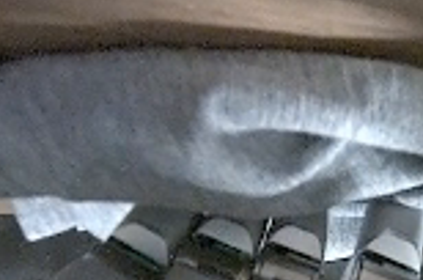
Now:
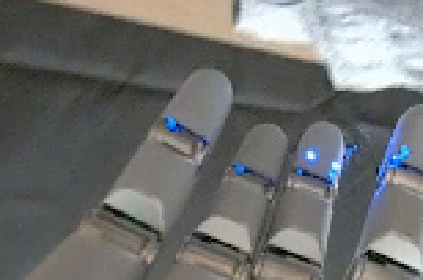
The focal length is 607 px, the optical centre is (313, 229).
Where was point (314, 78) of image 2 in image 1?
hidden
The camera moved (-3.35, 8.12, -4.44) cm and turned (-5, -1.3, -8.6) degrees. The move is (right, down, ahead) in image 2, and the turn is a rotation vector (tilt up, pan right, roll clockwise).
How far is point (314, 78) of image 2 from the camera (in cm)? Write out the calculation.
Match in image 1: hidden, so can't triangulate
Depth by eye ≈ 60.3 cm
